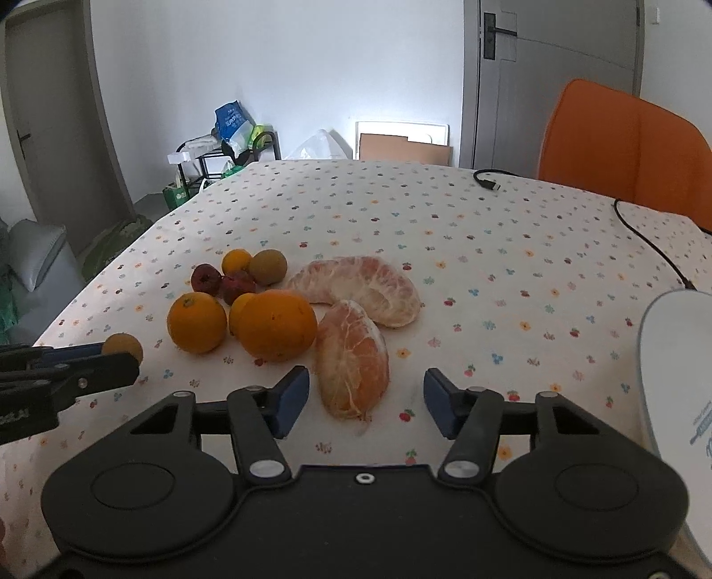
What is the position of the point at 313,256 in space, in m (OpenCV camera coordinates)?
(-0.042, -0.031, 0.261)

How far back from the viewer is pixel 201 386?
170mm

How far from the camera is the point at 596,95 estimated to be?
1.417 feet

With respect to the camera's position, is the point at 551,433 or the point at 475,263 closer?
the point at 551,433

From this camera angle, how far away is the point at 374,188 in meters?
0.359

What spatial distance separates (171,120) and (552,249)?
2.393 metres

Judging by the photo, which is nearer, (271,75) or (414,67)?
(414,67)

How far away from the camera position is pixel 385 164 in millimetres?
423

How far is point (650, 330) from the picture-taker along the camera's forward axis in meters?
0.134

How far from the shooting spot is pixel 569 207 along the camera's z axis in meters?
0.322

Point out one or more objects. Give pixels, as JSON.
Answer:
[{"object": "white plate", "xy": [681, 356]}]

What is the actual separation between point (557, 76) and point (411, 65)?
683 mm

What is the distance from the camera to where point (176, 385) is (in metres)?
0.170

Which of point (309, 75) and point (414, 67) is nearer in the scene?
point (414, 67)

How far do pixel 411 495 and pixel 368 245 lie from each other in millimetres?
232

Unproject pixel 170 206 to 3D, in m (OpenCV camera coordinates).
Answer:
(-1.305, -0.591, 1.894)

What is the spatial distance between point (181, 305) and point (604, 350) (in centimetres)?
26.4

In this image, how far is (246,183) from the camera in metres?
0.402
